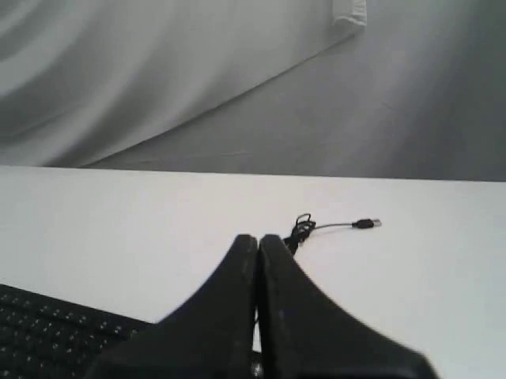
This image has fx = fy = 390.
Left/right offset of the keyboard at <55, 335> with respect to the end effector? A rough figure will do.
The side offset from the fingertips to the keyboard at <55, 335> works out to 20 cm to the left.

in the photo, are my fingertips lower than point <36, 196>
Yes.

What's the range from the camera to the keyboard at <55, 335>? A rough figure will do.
Looking through the camera, the keyboard at <55, 335> is about 40 cm away.

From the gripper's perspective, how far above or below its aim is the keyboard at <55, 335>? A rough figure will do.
Viewed through the wrist-mounted camera, the keyboard at <55, 335> is displaced vertically from the gripper's boresight by 22 cm down.

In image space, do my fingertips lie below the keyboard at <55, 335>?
No.

